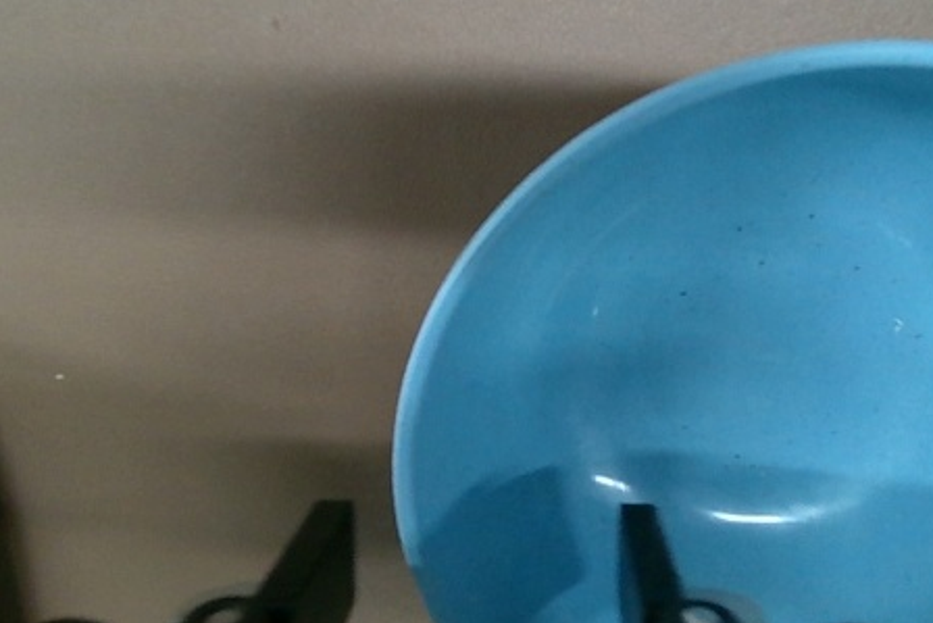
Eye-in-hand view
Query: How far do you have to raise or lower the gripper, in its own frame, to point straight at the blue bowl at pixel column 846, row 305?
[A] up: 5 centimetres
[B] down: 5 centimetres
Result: A
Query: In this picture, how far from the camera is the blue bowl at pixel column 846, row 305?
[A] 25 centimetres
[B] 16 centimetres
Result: B
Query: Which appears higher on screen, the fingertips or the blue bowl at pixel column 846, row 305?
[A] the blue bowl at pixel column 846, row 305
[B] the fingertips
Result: A
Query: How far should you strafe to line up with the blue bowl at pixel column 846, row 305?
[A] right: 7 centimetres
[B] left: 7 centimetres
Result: A
